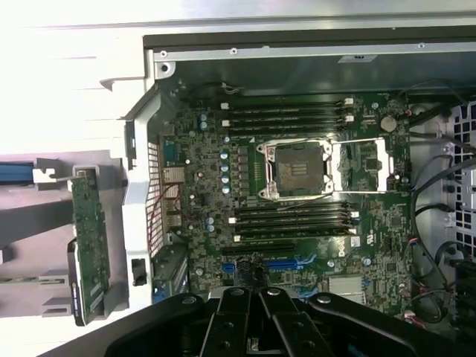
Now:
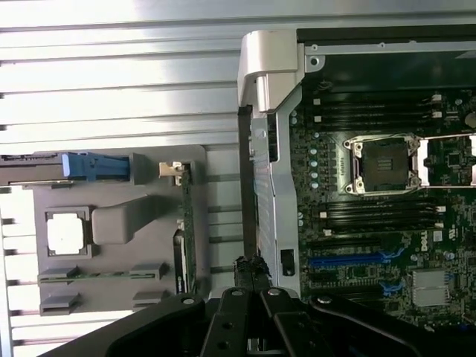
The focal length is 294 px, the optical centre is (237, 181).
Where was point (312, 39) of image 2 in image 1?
[160, 46]
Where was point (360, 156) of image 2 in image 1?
[273, 161]
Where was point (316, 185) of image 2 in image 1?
[227, 190]
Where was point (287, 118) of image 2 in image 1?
[146, 126]
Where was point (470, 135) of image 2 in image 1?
[376, 140]
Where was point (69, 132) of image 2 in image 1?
out of view
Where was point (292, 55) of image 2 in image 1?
[139, 62]
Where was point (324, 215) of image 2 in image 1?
[233, 220]
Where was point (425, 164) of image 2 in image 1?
[338, 169]
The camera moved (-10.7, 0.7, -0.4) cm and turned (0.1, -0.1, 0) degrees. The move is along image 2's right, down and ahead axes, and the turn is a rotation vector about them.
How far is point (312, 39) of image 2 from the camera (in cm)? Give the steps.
In image 1: (160, 46)
Lens distortion: small
Without the rotation = (160, 46) rotated by (-0.1, 0.1, 0) degrees = (161, 47)
Shift in x = 161 - 312 = -151 px
Pixels from centre = 161 - 237 = -76 px
Depth = (focal length * move right - pixels from centre * move ahead) / shift = (294 * (-10.7) - (-76) * (-0.4)) / (-151) = (-3145.8 - 30.4) / (-151) = -3176.2 / (-151) = 21.0 cm
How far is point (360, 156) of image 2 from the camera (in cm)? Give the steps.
In image 1: (273, 161)
Lens distortion: small
Without the rotation = (273, 161) rotated by (-0.1, 0.1, 0) degrees = (274, 162)
Shift in x = 274 - 360 = -86 px
Pixels from centre = 274 - 237 = 37 px
Depth = (focal length * move right - pixels from centre * move ahead) / shift = (294 * (-10.7) - 37 * (-0.4)) / (-86) = (-3145.8 - (-14.8)) / (-86) = -3131 / (-86) = 36.4 cm
